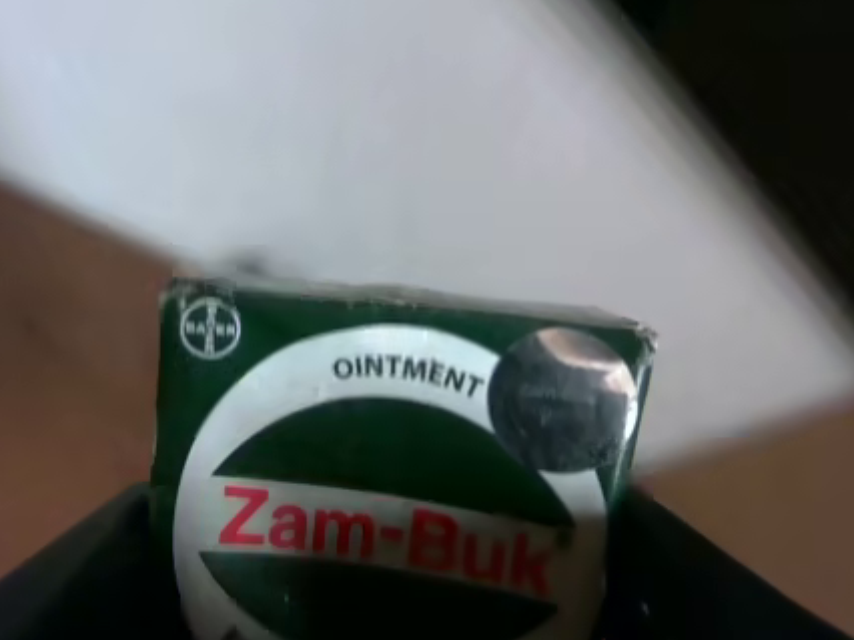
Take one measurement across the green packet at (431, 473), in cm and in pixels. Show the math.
Actual size ≈ 5.8 cm
Endpoints: (156, 458), (626, 484)
Size in the image = sqrt((626 - 156)^2 + (484 - 458)^2) = 471 px
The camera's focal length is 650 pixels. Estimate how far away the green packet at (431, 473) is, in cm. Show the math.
Depth = focal length * actual size / size in the image = 650 * 5.8 / 471 = 8.0 cm
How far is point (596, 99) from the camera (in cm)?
46.9
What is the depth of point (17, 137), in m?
0.45
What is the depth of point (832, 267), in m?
0.73
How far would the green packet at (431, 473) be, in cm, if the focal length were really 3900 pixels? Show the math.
Depth = focal length * actual size / size in the image = 3900 * 5.8 / 471 = 48.0 cm
